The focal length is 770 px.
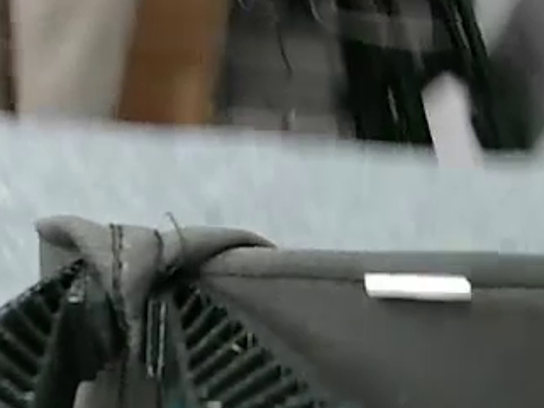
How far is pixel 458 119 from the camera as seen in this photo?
1.444 metres

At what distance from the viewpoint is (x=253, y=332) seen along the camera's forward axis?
0.110m

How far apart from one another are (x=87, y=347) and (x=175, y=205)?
43.8 cm

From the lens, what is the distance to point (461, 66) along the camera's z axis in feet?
4.864

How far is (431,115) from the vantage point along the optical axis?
4.826ft

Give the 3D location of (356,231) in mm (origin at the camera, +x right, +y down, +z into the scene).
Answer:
(59, 19, 562)

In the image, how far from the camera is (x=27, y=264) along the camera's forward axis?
503 mm

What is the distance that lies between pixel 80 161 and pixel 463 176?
0.947 feet

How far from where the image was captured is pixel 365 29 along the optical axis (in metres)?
1.697

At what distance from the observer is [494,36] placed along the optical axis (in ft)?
4.719

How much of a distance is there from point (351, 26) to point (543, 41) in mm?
508

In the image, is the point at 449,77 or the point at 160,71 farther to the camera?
the point at 449,77

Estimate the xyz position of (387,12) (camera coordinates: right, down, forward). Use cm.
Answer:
(25.1, -42.0, 172.6)

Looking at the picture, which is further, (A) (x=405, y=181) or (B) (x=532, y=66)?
(B) (x=532, y=66)

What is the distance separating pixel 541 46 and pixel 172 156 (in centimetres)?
89.0

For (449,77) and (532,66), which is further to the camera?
(449,77)

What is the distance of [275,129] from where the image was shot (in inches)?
62.84
